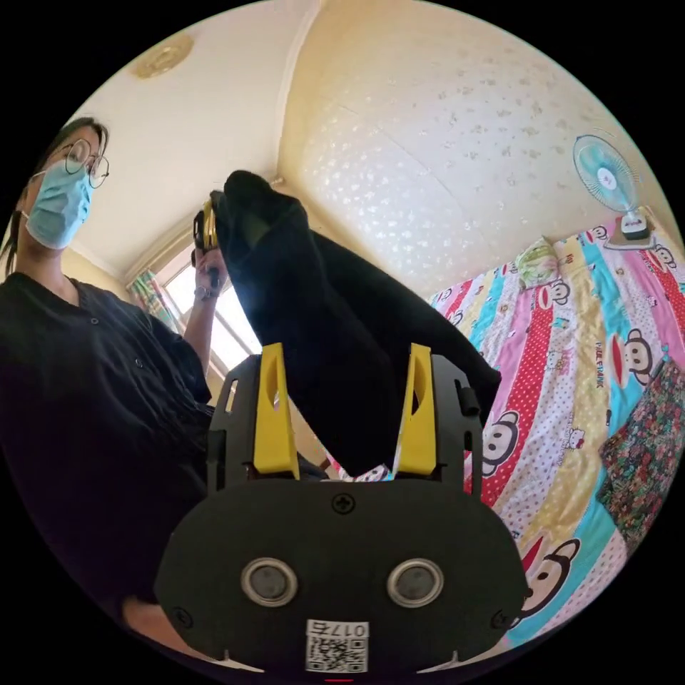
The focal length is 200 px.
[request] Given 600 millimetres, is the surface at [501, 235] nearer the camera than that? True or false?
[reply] false
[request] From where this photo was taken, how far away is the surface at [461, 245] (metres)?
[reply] approximately 1.141 metres
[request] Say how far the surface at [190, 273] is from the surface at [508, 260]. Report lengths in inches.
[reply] approximately 116.7 inches
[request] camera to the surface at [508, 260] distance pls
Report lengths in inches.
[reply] approximately 37.0 inches
